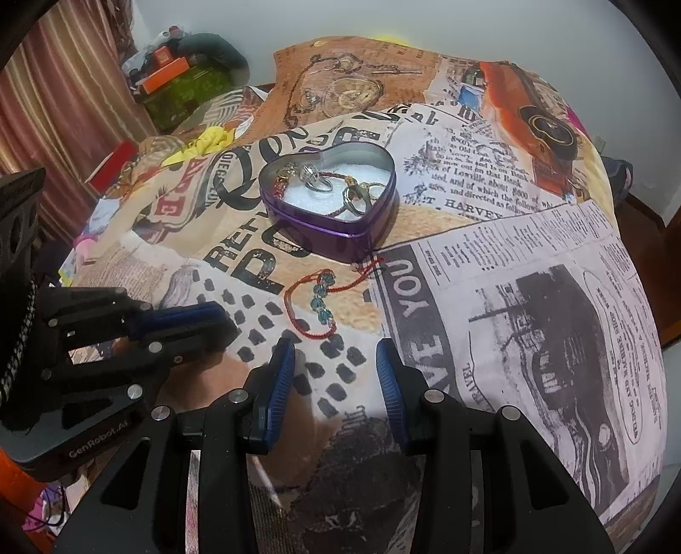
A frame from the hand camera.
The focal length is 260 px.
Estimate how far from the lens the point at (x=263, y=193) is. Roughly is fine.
approximately 17 centimeters

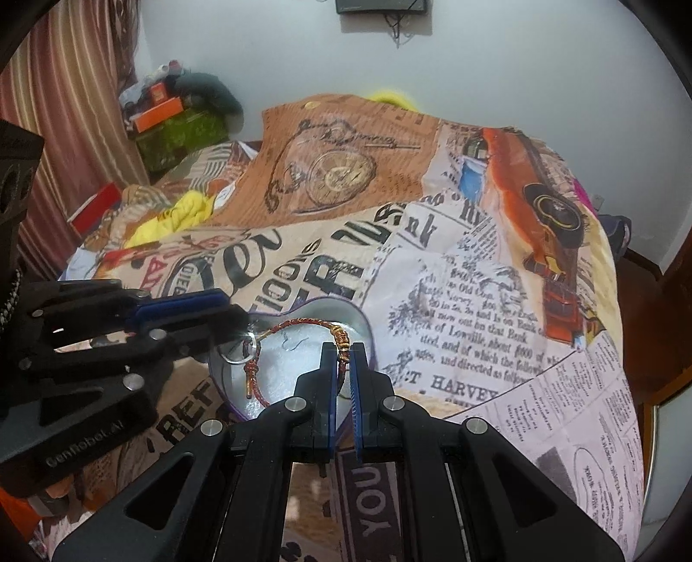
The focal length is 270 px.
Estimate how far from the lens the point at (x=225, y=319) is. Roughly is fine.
approximately 12 centimeters

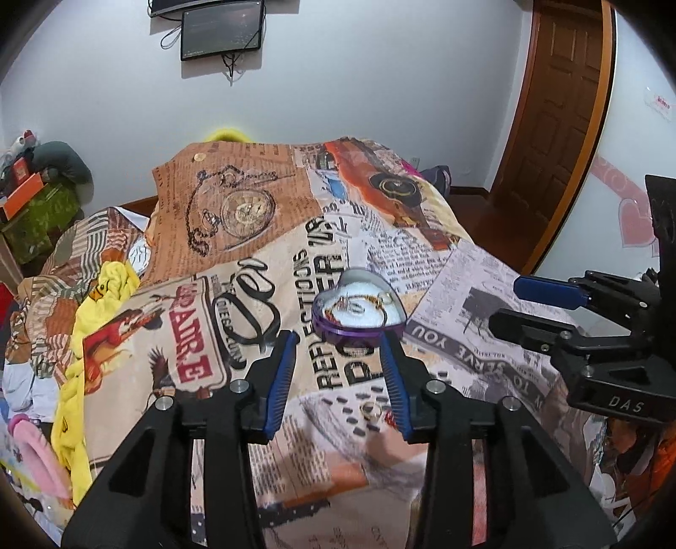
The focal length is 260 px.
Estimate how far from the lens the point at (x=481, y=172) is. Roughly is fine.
approximately 191 centimeters

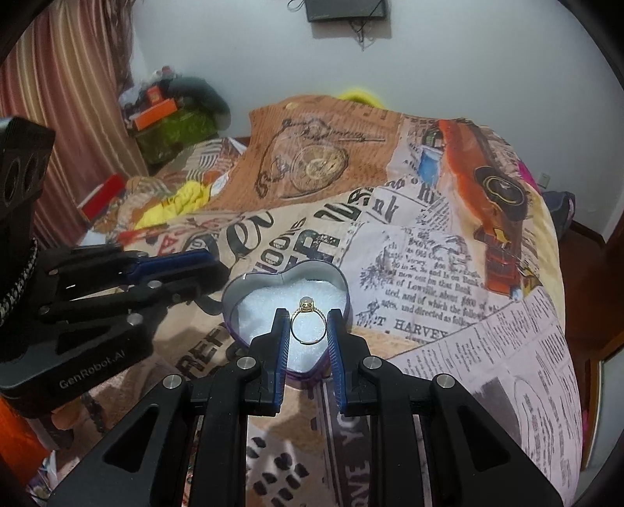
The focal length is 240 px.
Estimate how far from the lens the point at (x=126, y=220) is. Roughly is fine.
approximately 68 centimeters

